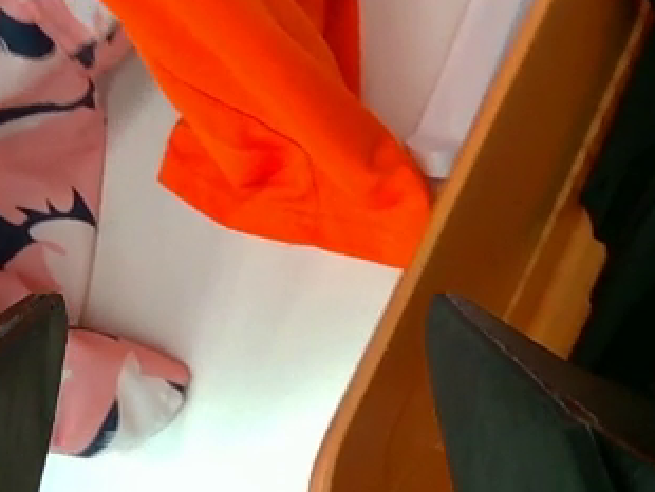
Query: Work out which of the spot at pixel (x=144, y=402) and the spot at pixel (x=379, y=442) is closer to the camera.
Result: The spot at pixel (x=379, y=442).
Query: Distance from the spot at pixel (x=144, y=402) to the spot at pixel (x=560, y=214)?
Result: 25.2 cm.
Query: Compare the depth of the spot at pixel (x=634, y=241) and the spot at pixel (x=258, y=355). Which is farther?
Result: The spot at pixel (x=258, y=355).
Query: What distance is the spot at pixel (x=381, y=298) from the camera at?
Result: 46.1 cm.
Query: hey which is further back, the spot at pixel (x=560, y=214) or the spot at pixel (x=351, y=83)
Result: The spot at pixel (x=351, y=83).
Query: Find the distance between the spot at pixel (x=379, y=442) and the spot at pixel (x=258, y=355).
Result: 19.4 cm.
Query: Based on this photo, what's the distance between the spot at pixel (x=634, y=241) and the spot at pixel (x=381, y=298)?
Result: 14.7 cm.
